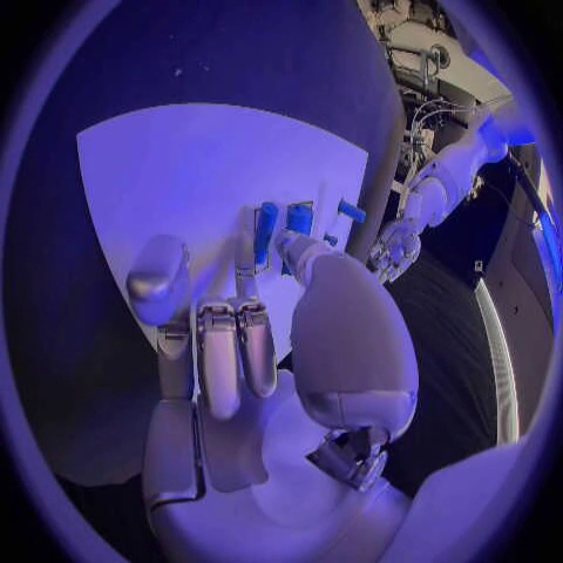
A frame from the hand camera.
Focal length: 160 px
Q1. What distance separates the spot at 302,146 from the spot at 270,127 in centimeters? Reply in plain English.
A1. The Euclidean distance from the spot at 302,146 to the spot at 270,127 measures 4.6 centimeters.

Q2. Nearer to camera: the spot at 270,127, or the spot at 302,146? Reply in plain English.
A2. Measured from the camera, the closer of the spot at 270,127 and the spot at 302,146 is the spot at 270,127.

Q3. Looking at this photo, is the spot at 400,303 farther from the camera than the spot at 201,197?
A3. yes

